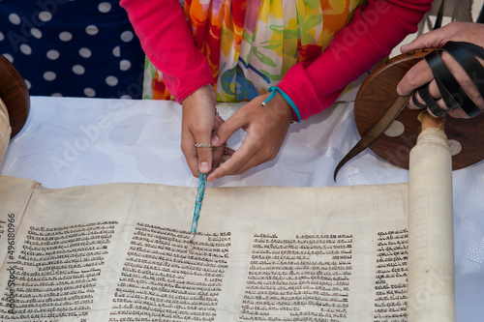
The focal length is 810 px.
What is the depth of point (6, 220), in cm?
110.9
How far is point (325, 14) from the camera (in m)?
1.236
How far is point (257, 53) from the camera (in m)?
1.292
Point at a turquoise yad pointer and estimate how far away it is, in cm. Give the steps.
Position in the image: (197, 207)
Endpoints: (189, 250), (204, 173)
Size in the image = sqrt((204 - 189)**2 + (250 - 173)**2) = 78 px
Actual size ~ 11.1 cm
Depth = focal length * actual size / size in the image = 810 * 11.1 / 78 = 115.3 cm
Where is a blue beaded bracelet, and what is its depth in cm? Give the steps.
Position in the image: (284, 97)
Endpoints: (268, 89), (300, 113)
Size in the image = sqrt((300 - 268)**2 + (113 - 89)**2) = 40 px
Actual size ~ 6.0 cm
Depth = focal length * actual size / size in the image = 810 * 6.0 / 40 = 121.5 cm
